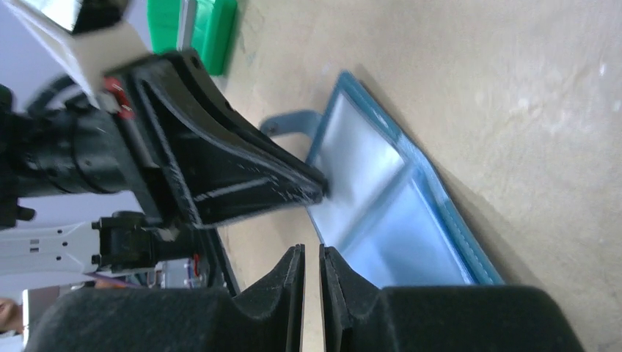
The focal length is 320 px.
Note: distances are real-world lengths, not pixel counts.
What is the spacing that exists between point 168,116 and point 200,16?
0.249 m

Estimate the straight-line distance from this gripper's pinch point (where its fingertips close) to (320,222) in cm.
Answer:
7.8

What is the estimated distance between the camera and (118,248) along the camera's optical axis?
17.37 inches

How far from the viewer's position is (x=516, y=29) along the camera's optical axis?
0.116 meters

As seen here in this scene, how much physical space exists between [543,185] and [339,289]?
3.20 inches

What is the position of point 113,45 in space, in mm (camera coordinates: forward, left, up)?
(163, 105, 70)

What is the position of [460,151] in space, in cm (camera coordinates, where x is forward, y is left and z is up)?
(13.6, -6.1, 1.2)

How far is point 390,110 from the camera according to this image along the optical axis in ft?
0.557

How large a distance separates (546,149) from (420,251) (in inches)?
2.72

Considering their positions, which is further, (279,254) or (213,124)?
(279,254)

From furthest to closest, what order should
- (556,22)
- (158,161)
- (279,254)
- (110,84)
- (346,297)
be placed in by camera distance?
(279,254), (158,161), (110,84), (556,22), (346,297)

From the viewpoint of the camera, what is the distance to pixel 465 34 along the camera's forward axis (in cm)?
13.3

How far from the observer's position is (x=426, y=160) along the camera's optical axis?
0.148m

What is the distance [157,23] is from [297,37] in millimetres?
324

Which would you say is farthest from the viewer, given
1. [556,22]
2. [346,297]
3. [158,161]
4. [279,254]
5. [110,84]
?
[279,254]

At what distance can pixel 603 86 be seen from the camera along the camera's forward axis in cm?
9.5

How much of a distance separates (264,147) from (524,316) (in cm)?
17.9

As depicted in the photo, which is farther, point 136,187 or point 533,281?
point 136,187

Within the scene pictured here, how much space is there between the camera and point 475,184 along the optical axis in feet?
0.428

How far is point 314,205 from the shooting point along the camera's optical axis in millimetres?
233

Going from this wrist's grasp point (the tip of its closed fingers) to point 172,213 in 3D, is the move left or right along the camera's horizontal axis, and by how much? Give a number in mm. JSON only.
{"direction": "left", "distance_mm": 86}

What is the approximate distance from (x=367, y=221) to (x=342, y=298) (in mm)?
108

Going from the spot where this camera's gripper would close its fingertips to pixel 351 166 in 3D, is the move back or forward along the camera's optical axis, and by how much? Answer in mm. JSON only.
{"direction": "forward", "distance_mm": 48}

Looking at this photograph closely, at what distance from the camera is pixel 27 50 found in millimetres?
526

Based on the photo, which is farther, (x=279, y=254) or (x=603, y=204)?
(x=279, y=254)

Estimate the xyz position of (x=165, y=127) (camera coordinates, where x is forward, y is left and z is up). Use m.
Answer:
(0.167, 0.080, 0.028)

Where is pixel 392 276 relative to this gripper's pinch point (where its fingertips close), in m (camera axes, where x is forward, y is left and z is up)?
(0.020, -0.042, -0.025)
